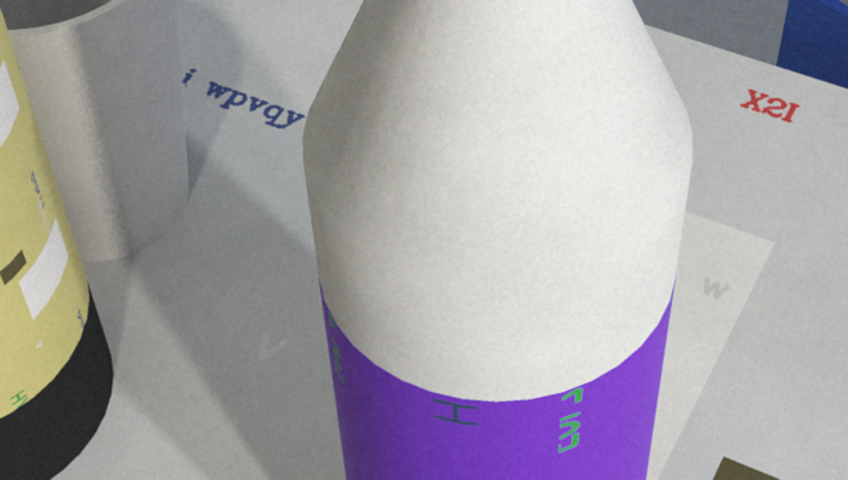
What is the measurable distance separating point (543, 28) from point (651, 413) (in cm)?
12.2

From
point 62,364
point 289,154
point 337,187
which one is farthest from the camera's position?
point 289,154

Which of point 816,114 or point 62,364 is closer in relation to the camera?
point 62,364

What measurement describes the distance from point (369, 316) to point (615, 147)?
61 mm

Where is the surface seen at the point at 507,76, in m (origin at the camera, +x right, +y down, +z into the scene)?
(0.014, -0.027, 0.261)

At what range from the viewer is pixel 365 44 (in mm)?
276

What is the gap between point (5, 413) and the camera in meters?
0.441

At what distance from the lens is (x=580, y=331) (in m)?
0.295

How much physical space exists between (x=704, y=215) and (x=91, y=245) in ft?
0.681

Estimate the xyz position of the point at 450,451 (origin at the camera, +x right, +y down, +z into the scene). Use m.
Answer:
(0.006, 0.044, 0.324)

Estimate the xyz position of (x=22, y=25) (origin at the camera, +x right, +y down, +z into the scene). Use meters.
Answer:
(-0.134, -0.072, 0.519)

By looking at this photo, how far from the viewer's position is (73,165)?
48.3 centimetres

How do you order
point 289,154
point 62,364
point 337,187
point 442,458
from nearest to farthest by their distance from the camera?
point 337,187
point 442,458
point 62,364
point 289,154

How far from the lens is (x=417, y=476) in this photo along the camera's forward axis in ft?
1.107

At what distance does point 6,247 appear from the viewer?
1.326 feet

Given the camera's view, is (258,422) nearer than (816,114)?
Yes

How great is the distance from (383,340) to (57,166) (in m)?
0.211

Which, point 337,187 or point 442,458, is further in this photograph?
point 442,458

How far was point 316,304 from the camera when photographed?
514 mm

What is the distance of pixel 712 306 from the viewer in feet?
1.665

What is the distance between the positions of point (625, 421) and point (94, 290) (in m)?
0.243

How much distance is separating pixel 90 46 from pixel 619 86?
217 mm

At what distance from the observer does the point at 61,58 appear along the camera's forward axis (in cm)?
44.3
